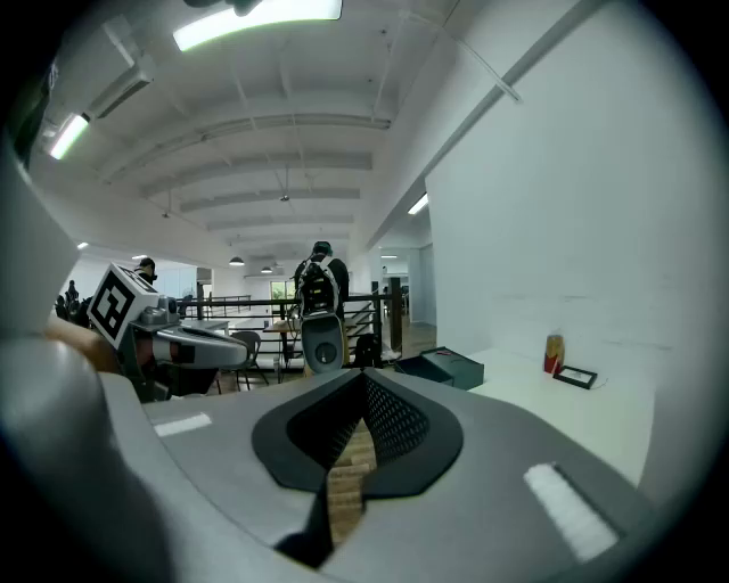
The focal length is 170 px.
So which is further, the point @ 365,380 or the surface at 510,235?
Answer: The surface at 510,235
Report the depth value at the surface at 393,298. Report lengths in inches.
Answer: 100.9 inches
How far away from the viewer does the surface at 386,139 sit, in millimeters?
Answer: 2112 millimeters
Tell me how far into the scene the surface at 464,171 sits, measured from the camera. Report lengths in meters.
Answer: 0.920 meters
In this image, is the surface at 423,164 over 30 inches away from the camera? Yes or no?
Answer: Yes
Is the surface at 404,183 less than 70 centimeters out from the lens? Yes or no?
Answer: No
